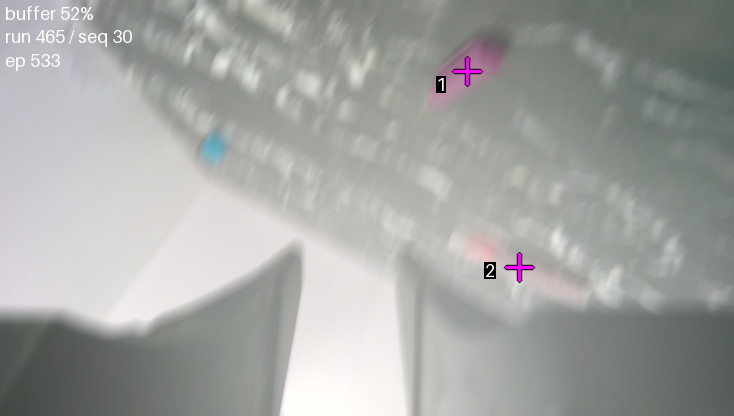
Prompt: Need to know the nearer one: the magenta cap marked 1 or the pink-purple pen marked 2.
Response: the magenta cap

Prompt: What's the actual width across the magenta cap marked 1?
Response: about 16 millimeters

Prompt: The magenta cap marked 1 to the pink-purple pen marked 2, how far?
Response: about 206 millimeters

